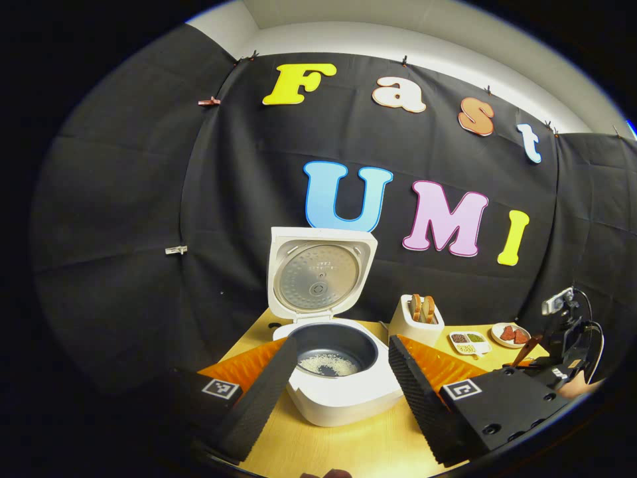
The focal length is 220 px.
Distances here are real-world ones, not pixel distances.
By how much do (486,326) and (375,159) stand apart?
940 millimetres

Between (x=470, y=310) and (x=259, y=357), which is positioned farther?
(x=470, y=310)

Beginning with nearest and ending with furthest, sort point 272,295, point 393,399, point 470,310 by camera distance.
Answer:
point 393,399
point 272,295
point 470,310

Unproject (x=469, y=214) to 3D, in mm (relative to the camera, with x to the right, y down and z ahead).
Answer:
(595, -118, 683)

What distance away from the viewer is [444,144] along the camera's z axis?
65.8 centimetres

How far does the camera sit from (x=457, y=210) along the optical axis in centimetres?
68.9

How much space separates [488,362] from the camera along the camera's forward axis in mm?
396

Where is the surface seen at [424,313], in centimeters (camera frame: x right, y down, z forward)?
(30.0, 24.5, 52.0)

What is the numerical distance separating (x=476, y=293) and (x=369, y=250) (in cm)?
67.3

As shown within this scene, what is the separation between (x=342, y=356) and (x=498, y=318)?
0.883 m

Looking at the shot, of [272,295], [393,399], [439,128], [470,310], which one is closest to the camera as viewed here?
[393,399]

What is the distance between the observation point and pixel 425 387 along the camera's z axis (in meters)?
0.065

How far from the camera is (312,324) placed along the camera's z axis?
476mm

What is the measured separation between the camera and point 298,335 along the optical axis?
0.448 meters

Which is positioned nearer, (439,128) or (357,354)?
(357,354)

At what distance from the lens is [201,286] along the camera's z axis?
834mm

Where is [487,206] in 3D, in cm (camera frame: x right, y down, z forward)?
(68.9, -16.2, 66.2)

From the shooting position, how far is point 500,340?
47.9cm

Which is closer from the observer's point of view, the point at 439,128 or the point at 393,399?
the point at 393,399

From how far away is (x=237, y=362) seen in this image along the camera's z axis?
0.098 metres

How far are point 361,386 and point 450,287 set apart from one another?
68.5cm

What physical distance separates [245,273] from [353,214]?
521 millimetres

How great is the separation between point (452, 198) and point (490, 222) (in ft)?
0.715
